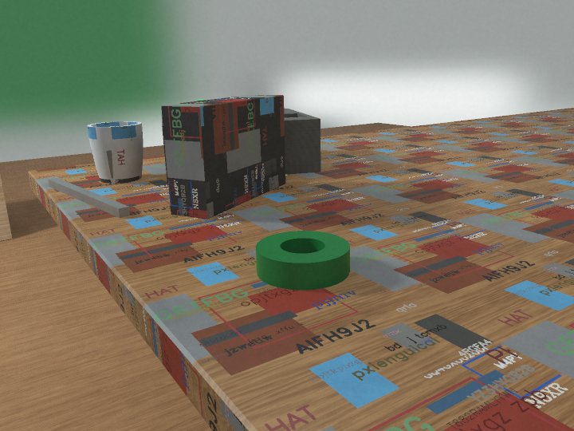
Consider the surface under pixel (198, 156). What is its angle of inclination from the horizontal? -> 90 deg
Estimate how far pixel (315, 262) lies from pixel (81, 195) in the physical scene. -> 347 mm
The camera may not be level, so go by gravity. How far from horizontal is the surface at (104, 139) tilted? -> 87 deg
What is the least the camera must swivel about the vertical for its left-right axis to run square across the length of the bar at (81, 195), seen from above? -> 42 deg
